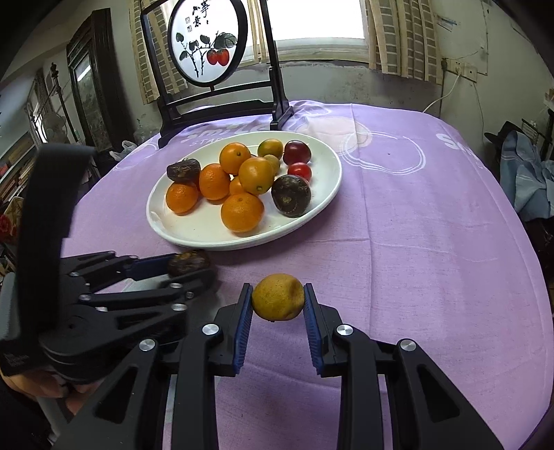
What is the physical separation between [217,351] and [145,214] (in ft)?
0.959

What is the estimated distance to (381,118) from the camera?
387 mm

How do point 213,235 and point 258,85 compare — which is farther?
point 258,85

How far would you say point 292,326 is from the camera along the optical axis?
0.154 m

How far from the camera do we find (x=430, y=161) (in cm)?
26.7

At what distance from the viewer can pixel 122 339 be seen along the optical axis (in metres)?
0.066

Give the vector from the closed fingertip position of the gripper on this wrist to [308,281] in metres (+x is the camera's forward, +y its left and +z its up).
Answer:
(0.050, -0.025, -0.003)

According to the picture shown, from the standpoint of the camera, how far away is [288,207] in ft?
0.697

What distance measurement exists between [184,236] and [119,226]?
161mm

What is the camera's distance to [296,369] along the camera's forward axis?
0.130 meters

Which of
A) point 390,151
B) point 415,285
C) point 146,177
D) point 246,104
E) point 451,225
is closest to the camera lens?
point 415,285

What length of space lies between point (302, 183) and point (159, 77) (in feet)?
1.881

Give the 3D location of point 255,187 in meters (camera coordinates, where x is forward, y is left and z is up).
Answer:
(0.199, 0.022, 0.046)

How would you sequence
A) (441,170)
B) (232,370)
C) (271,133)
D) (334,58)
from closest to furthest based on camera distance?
(232,370) → (441,170) → (271,133) → (334,58)

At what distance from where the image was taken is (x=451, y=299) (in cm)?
13.5

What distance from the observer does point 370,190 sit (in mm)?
244

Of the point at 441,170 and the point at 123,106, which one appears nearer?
the point at 441,170

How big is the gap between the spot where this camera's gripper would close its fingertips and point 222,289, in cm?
7.7

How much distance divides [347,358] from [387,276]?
0.410ft

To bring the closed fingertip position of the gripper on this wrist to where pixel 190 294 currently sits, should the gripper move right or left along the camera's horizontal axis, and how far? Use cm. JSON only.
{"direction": "left", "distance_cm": 6.1}

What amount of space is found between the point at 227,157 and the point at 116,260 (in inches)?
6.13

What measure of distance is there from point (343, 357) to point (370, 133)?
396 mm

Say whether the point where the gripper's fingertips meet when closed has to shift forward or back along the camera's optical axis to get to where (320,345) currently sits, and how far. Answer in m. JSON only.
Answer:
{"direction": "back", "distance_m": 0.057}

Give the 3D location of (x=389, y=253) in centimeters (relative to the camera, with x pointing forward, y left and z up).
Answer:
(18.1, -10.5, -1.7)

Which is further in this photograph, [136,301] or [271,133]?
[271,133]

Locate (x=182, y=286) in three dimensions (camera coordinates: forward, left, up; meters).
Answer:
(0.131, 0.065, -0.034)

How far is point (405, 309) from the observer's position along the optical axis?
0.143 m
